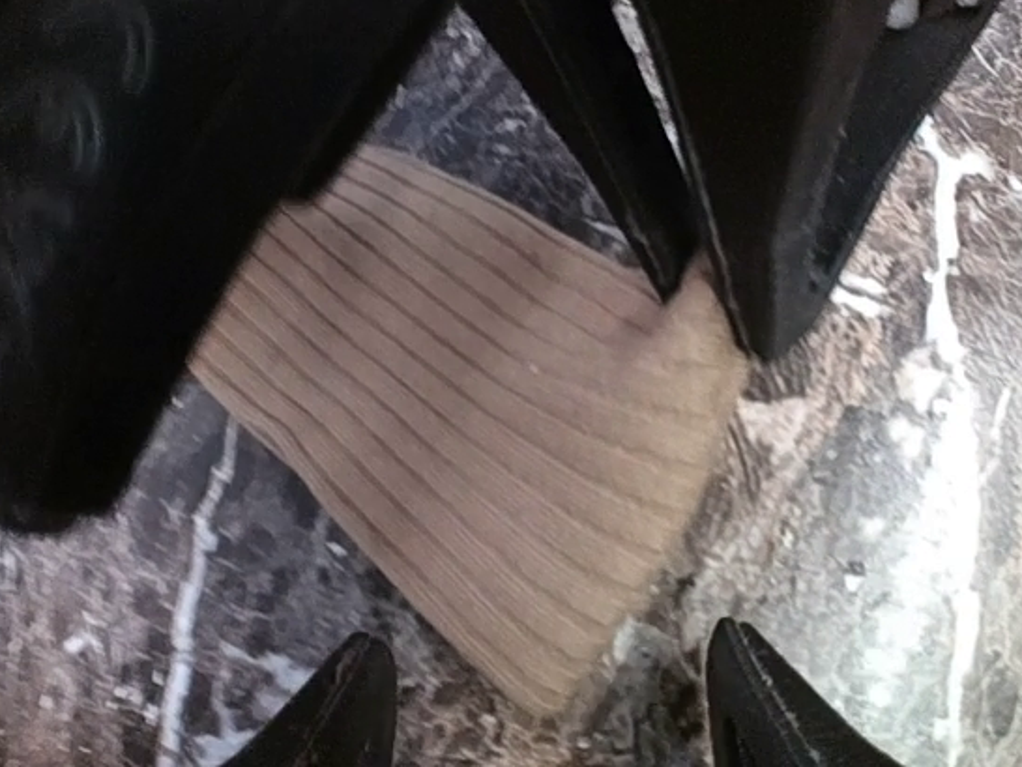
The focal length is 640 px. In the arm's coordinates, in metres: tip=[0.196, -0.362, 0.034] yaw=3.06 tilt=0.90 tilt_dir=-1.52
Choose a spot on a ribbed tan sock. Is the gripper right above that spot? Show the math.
Ribbed tan sock: pixel (483, 391)
Where the gripper would land: (566, 650)
Offset right in the picture ≈ -0.014 m
Offset up in the picture ≈ 0.050 m
Picture right, in the arm's axes = (cos(yaw), sin(yaw)) = (cos(3.06), sin(3.06)) = (-0.997, 0.082)
Picture up, in the arm's axes = (-sin(yaw), cos(yaw)) = (-0.082, -0.997)
Move = offset right × picture right + offset up × picture up = -0.014 × (-0.997, 0.082) + 0.050 × (-0.082, -0.997) = (0.010, -0.051) m
Goal = tip + move = (0.196, -0.362) + (0.010, -0.051) = (0.206, -0.413) m
Length of the move = √(0.010² + (-0.051)²) = 0.052 m
Lined up (within 0.02 m)? 0.052 ≥ 0.02, so no
